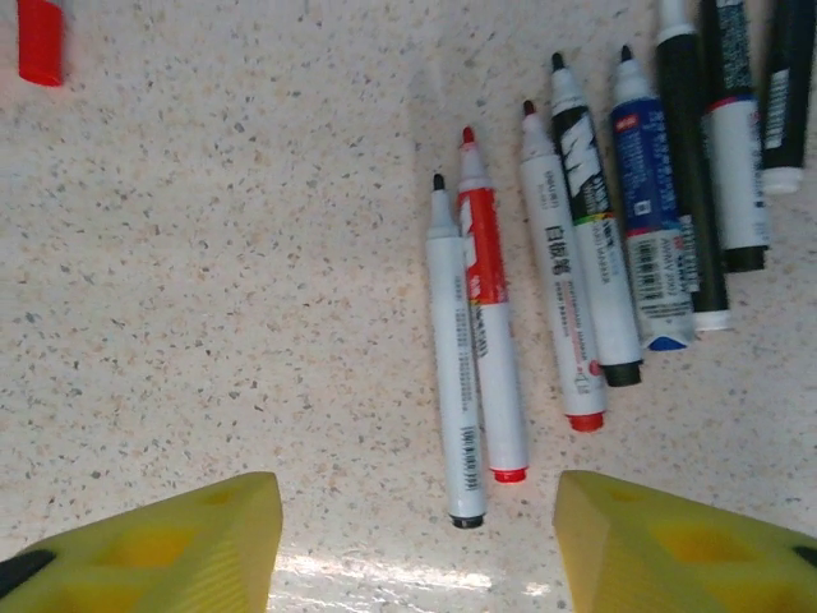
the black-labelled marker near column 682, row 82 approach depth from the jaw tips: 14.1 cm
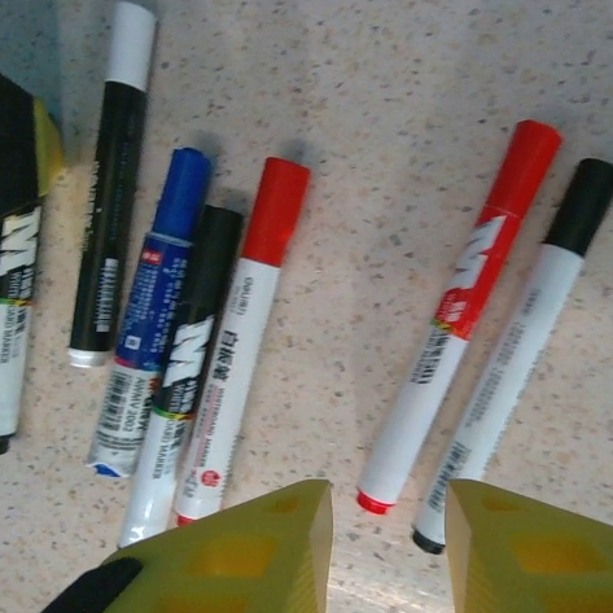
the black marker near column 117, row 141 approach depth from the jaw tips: 13.9 cm
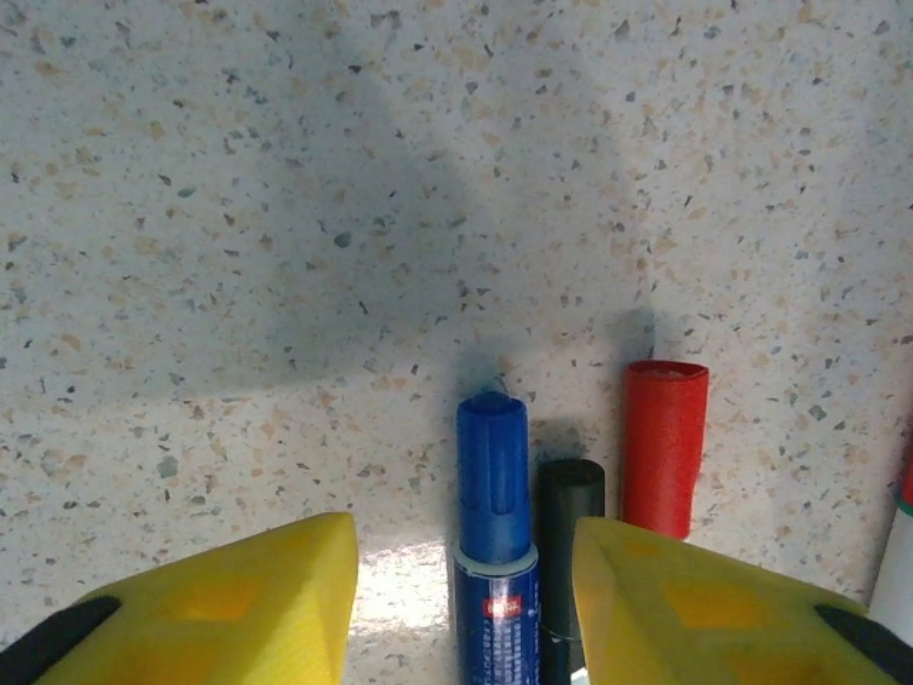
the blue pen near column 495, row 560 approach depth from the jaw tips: 1.6 cm
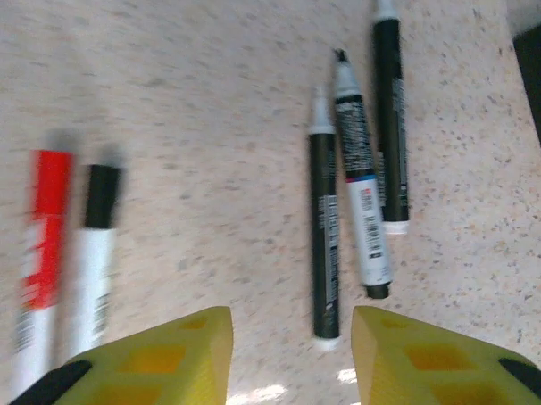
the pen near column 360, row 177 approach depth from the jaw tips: 9.8 cm
